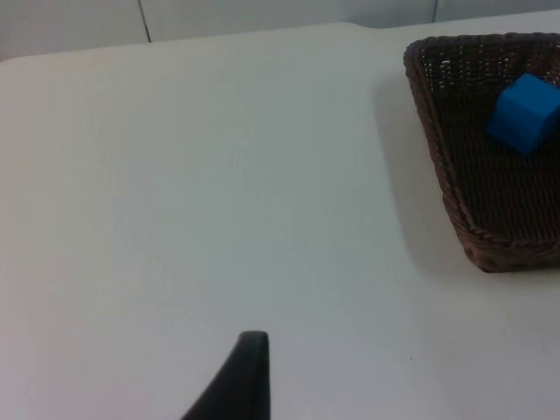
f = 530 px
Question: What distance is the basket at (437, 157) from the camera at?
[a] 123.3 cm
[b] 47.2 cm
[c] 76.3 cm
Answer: [b] 47.2 cm

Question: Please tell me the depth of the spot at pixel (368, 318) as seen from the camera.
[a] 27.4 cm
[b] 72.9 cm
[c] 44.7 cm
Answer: [c] 44.7 cm

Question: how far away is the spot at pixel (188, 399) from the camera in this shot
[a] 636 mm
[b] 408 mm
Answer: [b] 408 mm

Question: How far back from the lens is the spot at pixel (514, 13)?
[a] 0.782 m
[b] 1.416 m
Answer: [a] 0.782 m

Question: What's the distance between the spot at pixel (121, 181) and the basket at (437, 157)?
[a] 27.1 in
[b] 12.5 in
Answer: [b] 12.5 in

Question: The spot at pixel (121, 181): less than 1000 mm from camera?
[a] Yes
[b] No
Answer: [a] Yes

